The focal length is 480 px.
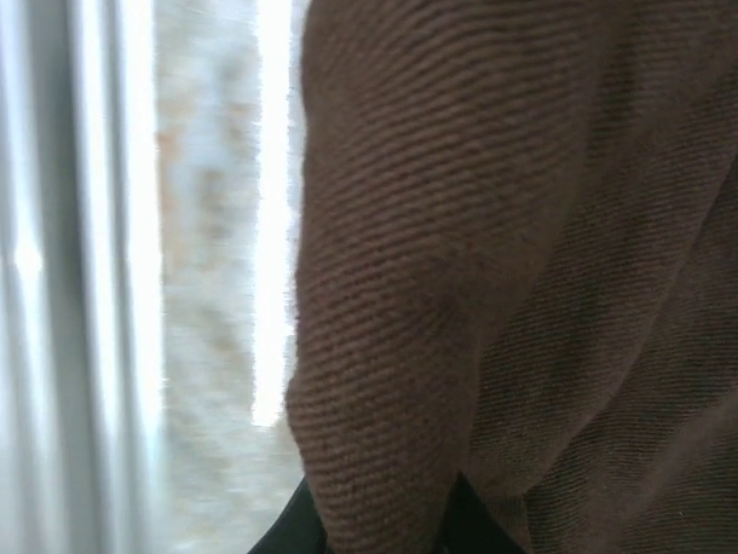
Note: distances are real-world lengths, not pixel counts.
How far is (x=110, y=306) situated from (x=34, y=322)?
1.40 inches

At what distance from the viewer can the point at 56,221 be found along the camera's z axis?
167 mm

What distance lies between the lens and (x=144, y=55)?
14.9 cm

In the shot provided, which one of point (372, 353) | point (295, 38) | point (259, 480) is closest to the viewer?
point (372, 353)

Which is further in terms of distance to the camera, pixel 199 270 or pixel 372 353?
pixel 199 270

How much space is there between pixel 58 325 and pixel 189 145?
0.285ft

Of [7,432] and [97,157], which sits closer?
[97,157]

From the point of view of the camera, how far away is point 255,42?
0.140 meters

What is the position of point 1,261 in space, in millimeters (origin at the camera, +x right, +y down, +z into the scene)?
(-137, -6, 176)

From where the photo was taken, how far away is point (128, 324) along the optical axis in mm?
168

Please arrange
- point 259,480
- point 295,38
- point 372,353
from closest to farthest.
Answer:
point 372,353
point 295,38
point 259,480

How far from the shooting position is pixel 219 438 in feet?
0.551

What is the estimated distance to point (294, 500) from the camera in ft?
0.214

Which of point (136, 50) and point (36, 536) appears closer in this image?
point (136, 50)

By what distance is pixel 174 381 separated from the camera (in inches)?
6.61

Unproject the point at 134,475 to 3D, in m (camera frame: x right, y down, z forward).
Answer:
(-0.090, 0.076, 0.181)

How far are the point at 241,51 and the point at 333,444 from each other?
0.408 feet

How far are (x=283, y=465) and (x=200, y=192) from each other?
0.096 metres

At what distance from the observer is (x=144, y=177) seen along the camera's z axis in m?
0.156

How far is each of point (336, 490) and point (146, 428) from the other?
14.0cm

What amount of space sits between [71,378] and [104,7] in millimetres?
130

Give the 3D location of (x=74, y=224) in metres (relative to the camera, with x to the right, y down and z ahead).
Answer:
(-0.103, -0.018, 0.166)

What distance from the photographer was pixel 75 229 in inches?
6.54
